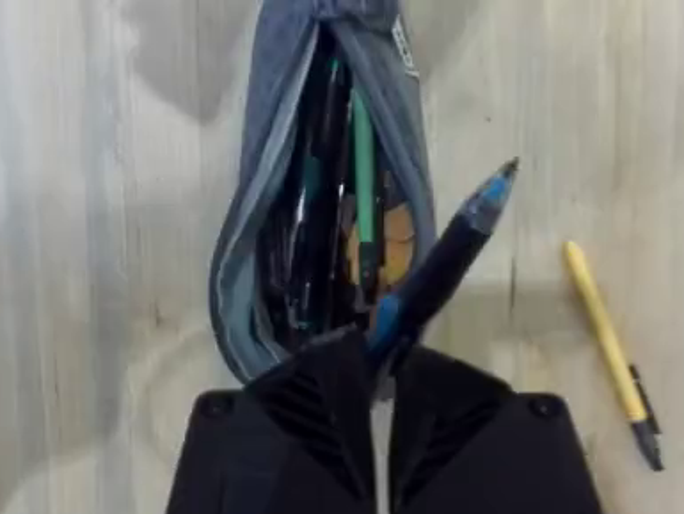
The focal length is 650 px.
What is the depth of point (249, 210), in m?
0.291
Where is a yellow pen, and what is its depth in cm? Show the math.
Pixel: (610, 349)
Opposite edges: (570, 242), (661, 470)
Size in pixels = √((661 − 570)² + (470 − 242)²) = 245 px
Physical size ≈ 14.4 cm
Depth = focal length × physical size / size in pixels = 650 × 14.4 / 245 = 38.2 cm
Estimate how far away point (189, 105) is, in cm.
37.3
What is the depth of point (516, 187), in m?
0.374
